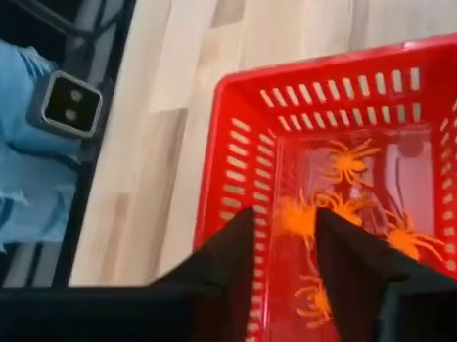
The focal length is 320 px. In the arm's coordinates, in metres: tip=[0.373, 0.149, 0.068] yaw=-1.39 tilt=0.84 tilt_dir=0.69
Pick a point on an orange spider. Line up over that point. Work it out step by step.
Orange spider: pixel (300, 217)
Going straight down, the gripper lands at: (341, 239)
Gap right in the picture ≈ -0.022 m
Gap up in the picture ≈ 0.014 m
Picture right, in the arm's axes = (cos(yaw), sin(yaw)) = (cos(-1.39), sin(-1.39)) = (0.180, -0.984)
Picture up, in the arm's axes = (-sin(yaw), cos(yaw)) = (0.984, 0.180)
Move = gap right × picture right + gap up × picture up = -0.022 × (0.180, -0.984) + 0.014 × (0.984, 0.180) = (0.010, 0.024) m
Target = tip + move = (0.373, 0.149) + (0.010, 0.024) = (0.383, 0.173) m
Length of the move = √(0.010² + 0.024²) = 0.026 m
Lined up to begin with (within 0.02 m)? 0.026 ≥ 0.02, so no
